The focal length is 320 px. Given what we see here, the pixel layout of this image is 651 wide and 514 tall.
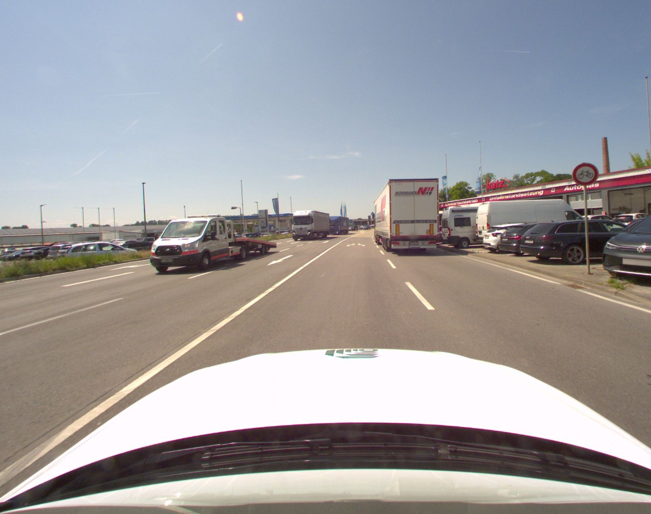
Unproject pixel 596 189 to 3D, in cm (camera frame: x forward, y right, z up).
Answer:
(2794, 2520, 611)

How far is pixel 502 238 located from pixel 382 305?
402 inches

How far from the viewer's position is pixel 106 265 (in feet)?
57.0

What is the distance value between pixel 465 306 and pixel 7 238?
332 ft

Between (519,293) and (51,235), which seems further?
(51,235)

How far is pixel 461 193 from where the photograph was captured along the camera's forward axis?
239 ft

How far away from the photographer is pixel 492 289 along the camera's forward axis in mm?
7424

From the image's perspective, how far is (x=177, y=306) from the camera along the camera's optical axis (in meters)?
6.93

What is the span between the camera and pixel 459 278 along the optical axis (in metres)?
9.16

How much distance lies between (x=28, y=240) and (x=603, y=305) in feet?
339

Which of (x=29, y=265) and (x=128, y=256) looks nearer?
(x=29, y=265)

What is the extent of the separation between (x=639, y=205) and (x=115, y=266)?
4369 centimetres

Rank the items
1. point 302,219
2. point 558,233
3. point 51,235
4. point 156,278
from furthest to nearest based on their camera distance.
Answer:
point 51,235 → point 302,219 → point 156,278 → point 558,233

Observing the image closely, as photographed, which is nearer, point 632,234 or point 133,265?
point 632,234

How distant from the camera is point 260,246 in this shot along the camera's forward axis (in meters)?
19.9

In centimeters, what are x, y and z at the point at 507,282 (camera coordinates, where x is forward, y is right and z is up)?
(819, 473, -65)

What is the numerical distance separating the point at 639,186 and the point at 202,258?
3369 centimetres

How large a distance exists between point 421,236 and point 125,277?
12.7 meters

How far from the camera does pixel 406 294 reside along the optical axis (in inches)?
290

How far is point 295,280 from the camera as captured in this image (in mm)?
9684

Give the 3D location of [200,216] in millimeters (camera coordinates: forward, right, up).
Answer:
(15499, -5784, 1918)

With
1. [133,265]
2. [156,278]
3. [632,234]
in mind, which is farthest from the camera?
[133,265]

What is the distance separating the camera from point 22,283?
12.3 metres
